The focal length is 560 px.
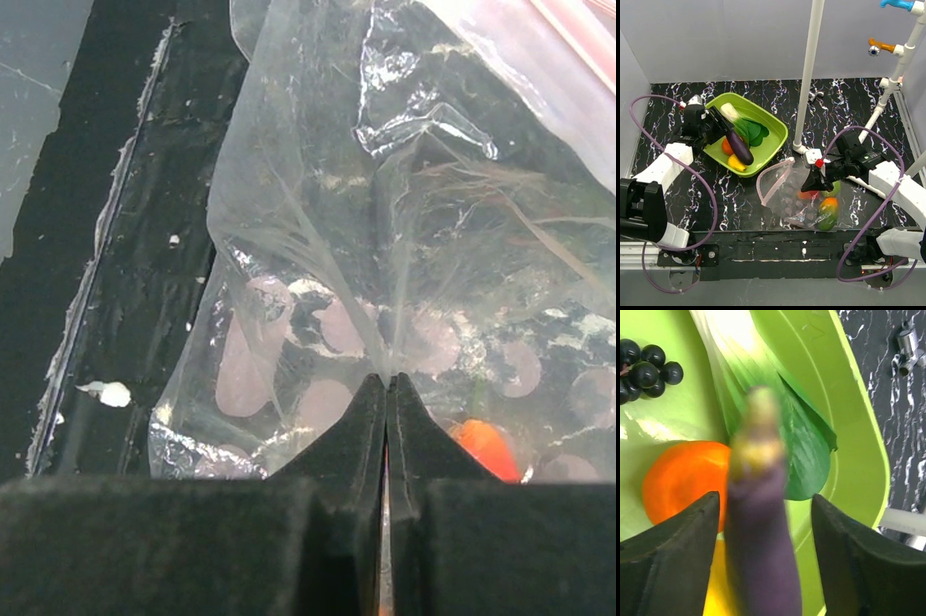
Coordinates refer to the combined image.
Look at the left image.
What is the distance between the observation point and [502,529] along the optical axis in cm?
3.0

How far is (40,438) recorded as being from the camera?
1.027 feet

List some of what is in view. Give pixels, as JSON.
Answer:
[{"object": "clear zip-top bag", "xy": [490, 257]}]

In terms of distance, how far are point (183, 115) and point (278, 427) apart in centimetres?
19.7

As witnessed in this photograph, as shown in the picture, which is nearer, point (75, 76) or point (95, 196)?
point (95, 196)

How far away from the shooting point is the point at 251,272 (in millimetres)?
309

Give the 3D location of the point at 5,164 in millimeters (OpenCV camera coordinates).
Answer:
(-178, -86, 364)

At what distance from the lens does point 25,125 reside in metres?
0.370

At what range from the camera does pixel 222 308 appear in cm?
31.4

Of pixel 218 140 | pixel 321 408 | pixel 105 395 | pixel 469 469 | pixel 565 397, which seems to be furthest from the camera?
pixel 218 140

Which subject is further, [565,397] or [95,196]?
[95,196]

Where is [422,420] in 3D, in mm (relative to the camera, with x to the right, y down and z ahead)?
(22, 22, 105)

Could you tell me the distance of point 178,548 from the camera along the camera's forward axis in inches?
1.28

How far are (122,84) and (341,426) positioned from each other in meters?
0.327

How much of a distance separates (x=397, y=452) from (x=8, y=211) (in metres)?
0.334

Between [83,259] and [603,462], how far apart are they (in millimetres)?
298

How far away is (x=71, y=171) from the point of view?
0.354m

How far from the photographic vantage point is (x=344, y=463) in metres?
0.086
